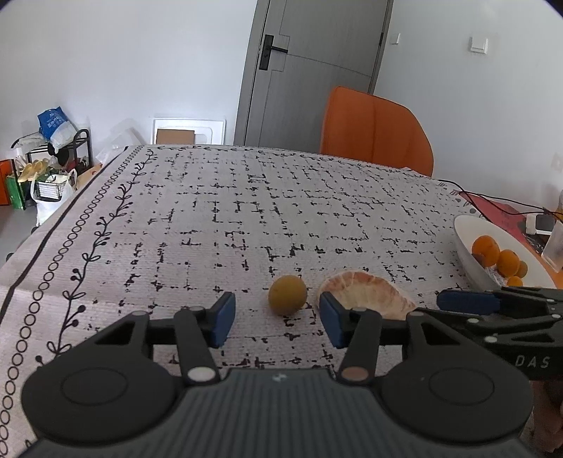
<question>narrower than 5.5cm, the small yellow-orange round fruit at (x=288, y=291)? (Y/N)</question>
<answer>Y</answer>
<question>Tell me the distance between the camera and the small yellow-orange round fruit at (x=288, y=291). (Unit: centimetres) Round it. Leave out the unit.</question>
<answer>17</answer>
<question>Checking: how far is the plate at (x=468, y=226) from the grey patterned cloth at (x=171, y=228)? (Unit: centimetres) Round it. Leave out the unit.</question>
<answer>36</answer>
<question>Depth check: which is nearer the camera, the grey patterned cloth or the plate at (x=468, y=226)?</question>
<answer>grey patterned cloth</answer>
